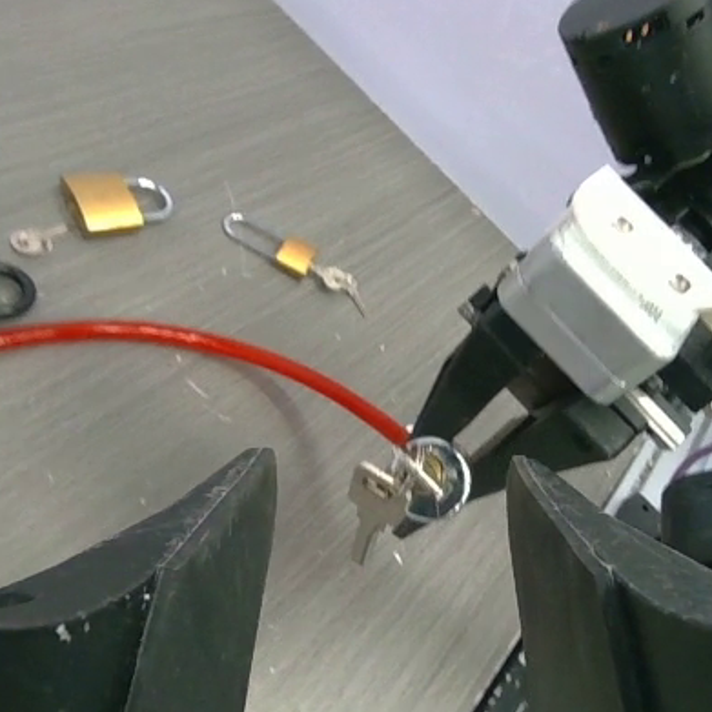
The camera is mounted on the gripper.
1. Tell me the sideways offset of the key at pixel x=376, y=490 relative to the end effector. (in cm)
0.5 centimeters left.
2. Sideways, where's the brass padlock at pixel x=101, y=199 compared to the fingertips? (in cm)
20.2 centimeters left.
3. how far do I still have to push forward to be even with the key at pixel x=376, y=490
(in cm)
Approx. 2.7 centimeters.
4. How far does the hand have to reach forward to get level with the brass padlock at pixel x=101, y=199? (in cm)
Approx. 32.2 centimeters.
